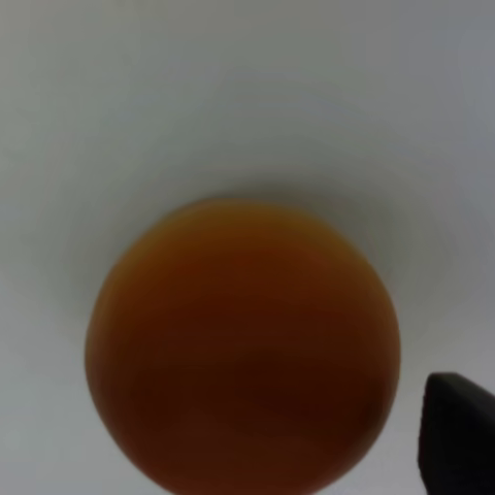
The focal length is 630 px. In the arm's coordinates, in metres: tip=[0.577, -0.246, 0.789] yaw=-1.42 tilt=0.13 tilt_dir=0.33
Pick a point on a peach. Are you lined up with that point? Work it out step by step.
Peach: pixel (243, 345)
Where the gripper would land: (180, 360)
Gap right in the picture ≈ 0.013 m
Gap up in the picture ≈ 0.004 m
Picture right, in the arm's axes = (cos(yaw), sin(yaw)) = (cos(-1.42), sin(-1.42)) = (0.150, -0.989)
Picture up, in the arm's axes = (-sin(yaw), cos(yaw)) = (0.989, 0.150)
Move = gap right × picture right + gap up × picture up = 0.013 × (0.150, -0.989) + 0.004 × (0.989, 0.150) = (0.006, -0.012) m
Goal = tip + move = (0.577, -0.246) + (0.006, -0.012) = (0.583, -0.258) m
Distance to move = √(0.006² + (-0.012)²) = 0.013 m
Lined up (within 0.02 m)? 0.013 < 0.02, so yes
